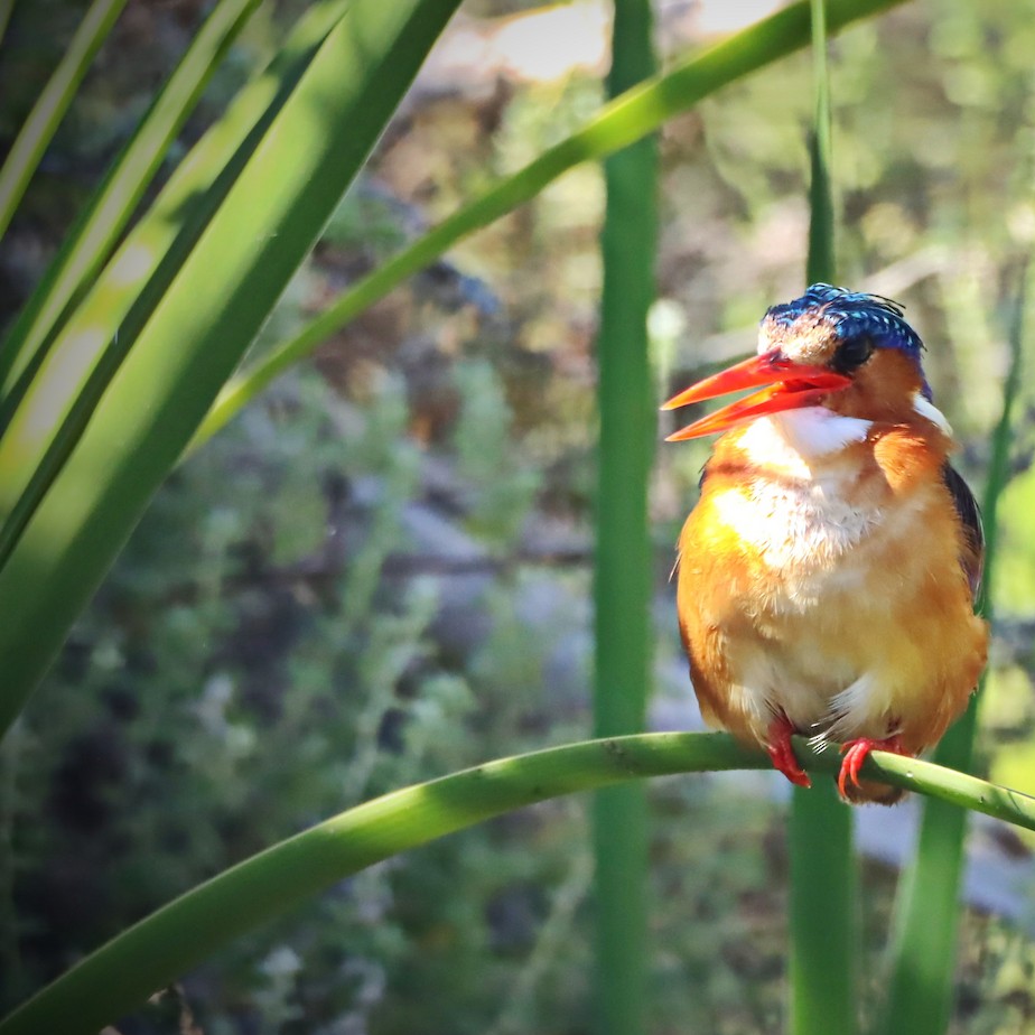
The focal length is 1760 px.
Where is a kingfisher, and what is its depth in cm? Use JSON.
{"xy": [832, 546], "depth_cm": 27.7}
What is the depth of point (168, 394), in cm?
24.9
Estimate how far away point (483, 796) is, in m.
0.253
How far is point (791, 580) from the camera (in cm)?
27.7
